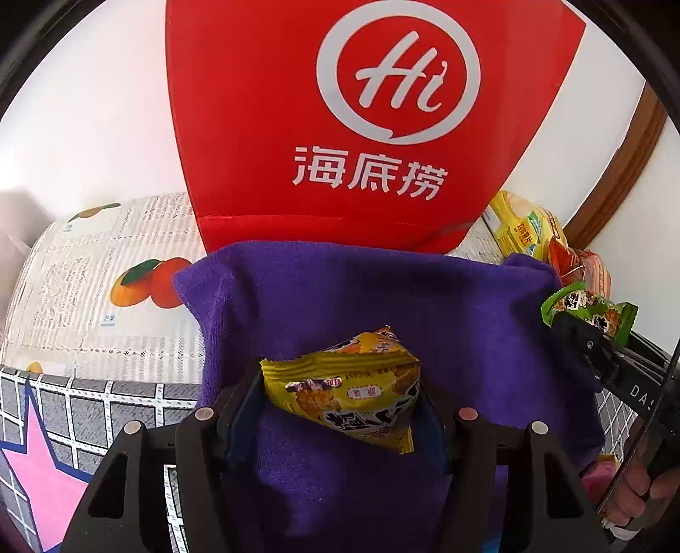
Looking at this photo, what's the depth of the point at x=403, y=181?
148 millimeters
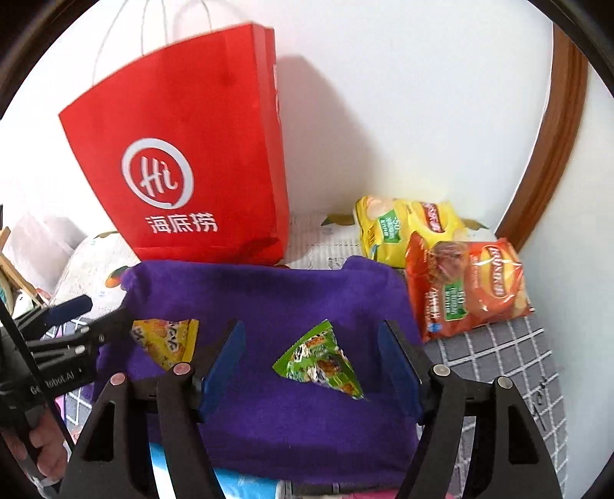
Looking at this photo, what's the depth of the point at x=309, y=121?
267 millimeters
